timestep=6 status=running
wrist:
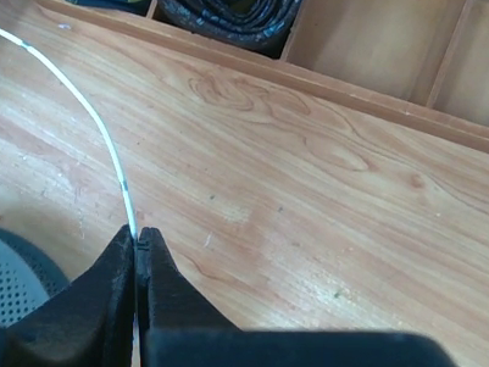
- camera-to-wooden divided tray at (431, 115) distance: 30.6 centimetres
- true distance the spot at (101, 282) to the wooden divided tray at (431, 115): 25.1 centimetres
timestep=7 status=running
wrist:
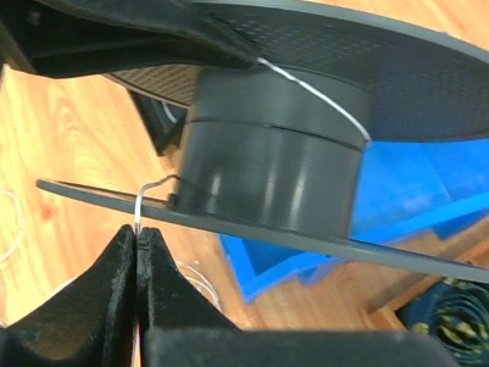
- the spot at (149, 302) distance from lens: 9.0 centimetres
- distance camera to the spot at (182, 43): 16.9 centimetres
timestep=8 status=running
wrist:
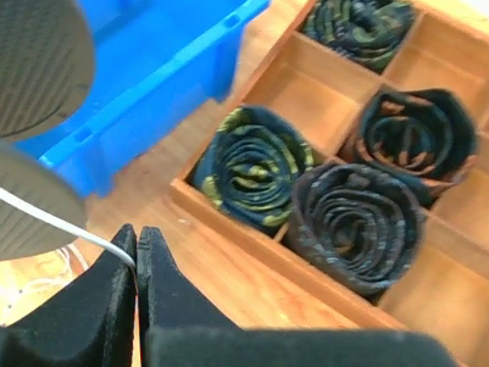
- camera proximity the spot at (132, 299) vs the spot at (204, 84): The spot at (132, 299)
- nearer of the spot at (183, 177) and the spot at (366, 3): The spot at (183, 177)
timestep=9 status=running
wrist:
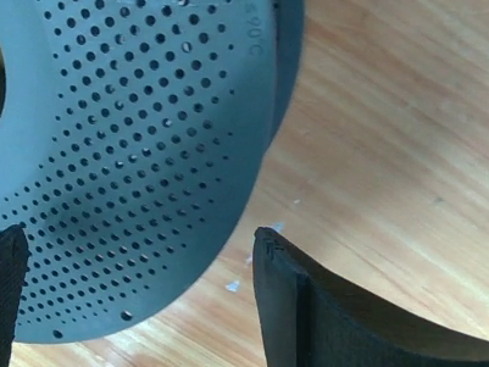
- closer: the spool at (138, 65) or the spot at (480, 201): The spool at (138, 65)
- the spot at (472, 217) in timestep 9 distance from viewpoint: 19.6 centimetres
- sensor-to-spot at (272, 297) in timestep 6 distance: 36.1 centimetres
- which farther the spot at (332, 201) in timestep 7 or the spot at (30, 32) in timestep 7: The spot at (332, 201) in timestep 7
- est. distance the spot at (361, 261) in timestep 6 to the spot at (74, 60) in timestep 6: 23.9 centimetres
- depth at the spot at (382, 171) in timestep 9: 19.5 centimetres
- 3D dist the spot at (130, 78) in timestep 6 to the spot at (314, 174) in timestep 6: 14.1 centimetres
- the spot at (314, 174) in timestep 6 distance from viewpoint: 35.7 centimetres
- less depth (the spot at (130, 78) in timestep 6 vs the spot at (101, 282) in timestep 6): The spot at (101, 282) in timestep 6
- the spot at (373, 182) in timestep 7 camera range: 54.2 centimetres
